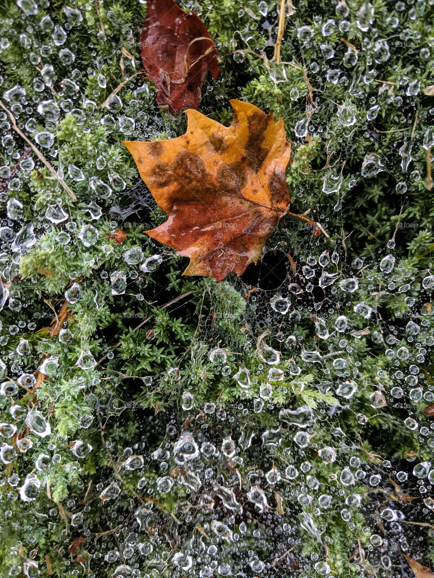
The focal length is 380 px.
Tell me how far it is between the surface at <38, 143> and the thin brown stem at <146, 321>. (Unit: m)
Estimated: 0.083 metres.

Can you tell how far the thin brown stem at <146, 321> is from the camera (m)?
Maybe 0.162 metres.

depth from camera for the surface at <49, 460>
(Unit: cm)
About 15.0 centimetres.

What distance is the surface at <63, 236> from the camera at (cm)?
The depth is 14.7 centimetres.

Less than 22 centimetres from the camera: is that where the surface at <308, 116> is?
yep

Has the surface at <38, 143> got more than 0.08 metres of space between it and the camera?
yep

